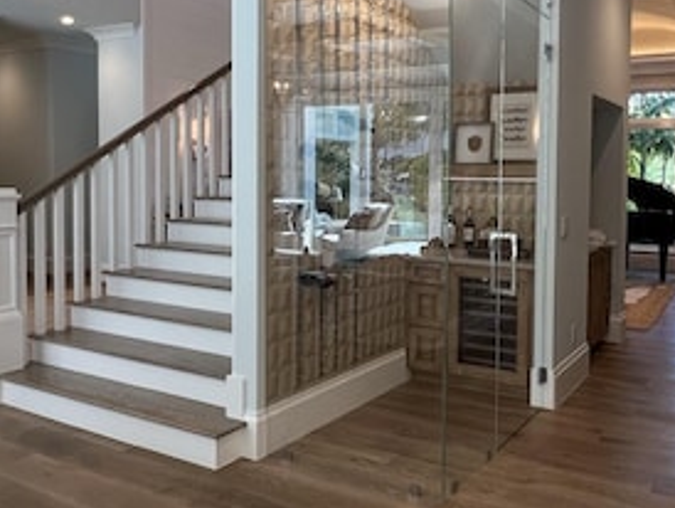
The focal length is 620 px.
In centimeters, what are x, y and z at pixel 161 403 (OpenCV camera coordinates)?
(-86, 76, 362)

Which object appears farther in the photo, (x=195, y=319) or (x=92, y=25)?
(x=92, y=25)

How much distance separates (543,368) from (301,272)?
156cm

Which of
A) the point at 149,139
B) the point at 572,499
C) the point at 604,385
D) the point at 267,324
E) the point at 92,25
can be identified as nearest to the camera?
the point at 572,499

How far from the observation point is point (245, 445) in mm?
3294

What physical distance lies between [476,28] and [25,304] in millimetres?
3376

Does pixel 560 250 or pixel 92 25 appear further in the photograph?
pixel 92 25

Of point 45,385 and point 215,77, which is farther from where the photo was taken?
point 215,77

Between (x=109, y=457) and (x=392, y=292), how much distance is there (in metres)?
1.72

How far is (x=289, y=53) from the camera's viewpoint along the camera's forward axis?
325cm

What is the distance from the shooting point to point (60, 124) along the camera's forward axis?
29.2 ft

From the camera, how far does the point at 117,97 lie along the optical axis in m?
7.01

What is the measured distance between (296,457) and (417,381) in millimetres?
1182

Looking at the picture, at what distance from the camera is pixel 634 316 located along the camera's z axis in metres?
5.82

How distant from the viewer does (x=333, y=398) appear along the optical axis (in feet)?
12.0

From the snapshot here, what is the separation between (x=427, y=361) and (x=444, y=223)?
103 cm

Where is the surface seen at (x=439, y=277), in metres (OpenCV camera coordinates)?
(0.70, 0.14, 3.97)

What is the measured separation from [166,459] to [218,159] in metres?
2.86

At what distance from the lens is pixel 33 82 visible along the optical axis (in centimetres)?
901

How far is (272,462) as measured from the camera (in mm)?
3248

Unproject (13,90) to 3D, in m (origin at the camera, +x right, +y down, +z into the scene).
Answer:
(-4.14, -2.26, 9.21)

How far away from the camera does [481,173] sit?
4256mm

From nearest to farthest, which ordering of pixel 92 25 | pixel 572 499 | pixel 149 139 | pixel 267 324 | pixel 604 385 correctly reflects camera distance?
1. pixel 572 499
2. pixel 267 324
3. pixel 604 385
4. pixel 149 139
5. pixel 92 25
